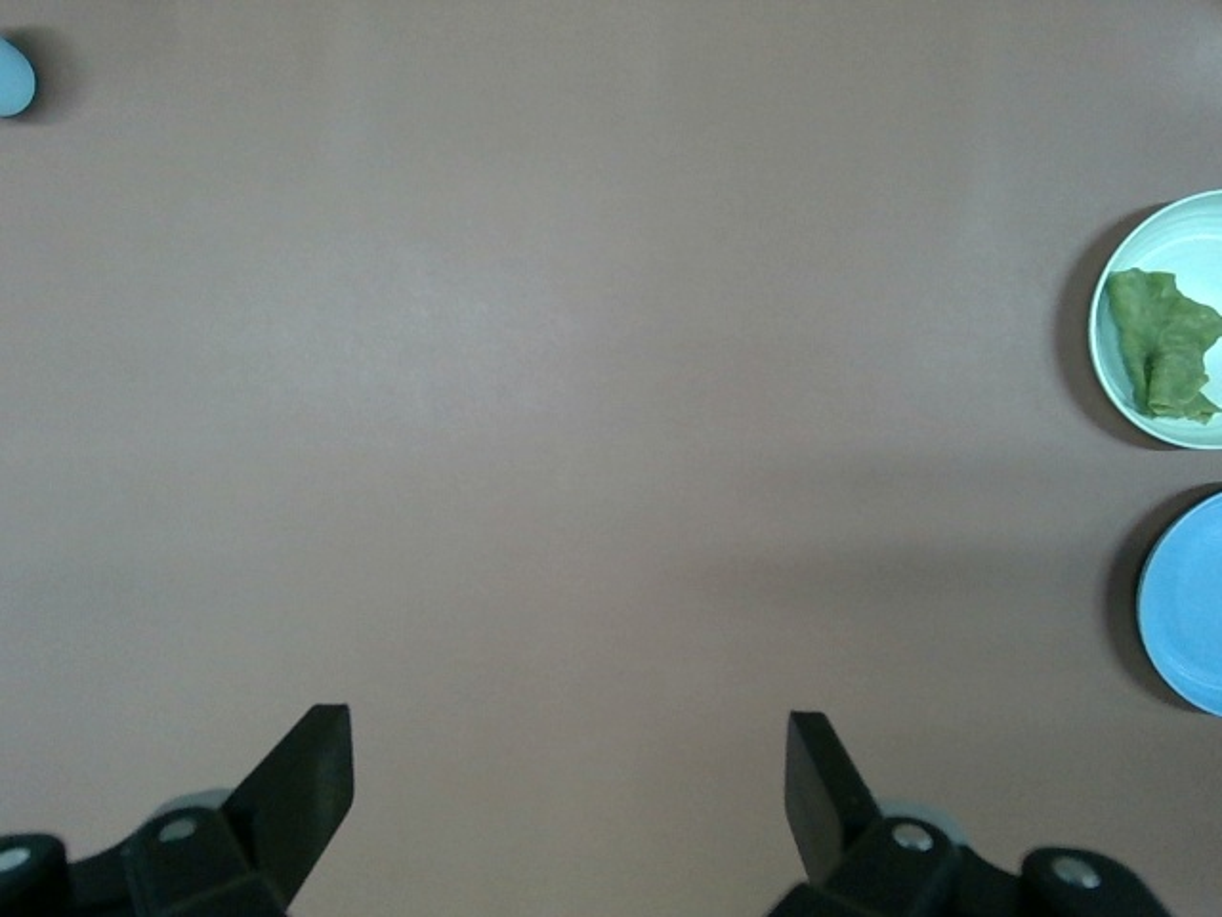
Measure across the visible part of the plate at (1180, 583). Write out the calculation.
True size: about 14.1 cm
Edge pixels: (1179, 518), (1179, 694)
Size in pixels = 694 - 518 = 176 px
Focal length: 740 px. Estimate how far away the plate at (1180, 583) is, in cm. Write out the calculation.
Distance from the camera = focal length * true size / size in pixels = 740 * 14.1 / 176 = 59.3 cm
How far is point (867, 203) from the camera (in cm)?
58.6
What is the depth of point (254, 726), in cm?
64.2
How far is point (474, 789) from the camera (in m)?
0.639
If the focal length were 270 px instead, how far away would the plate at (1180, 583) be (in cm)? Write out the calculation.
Distance from the camera = focal length * true size / size in pixels = 270 * 14.1 / 176 = 21.6 cm
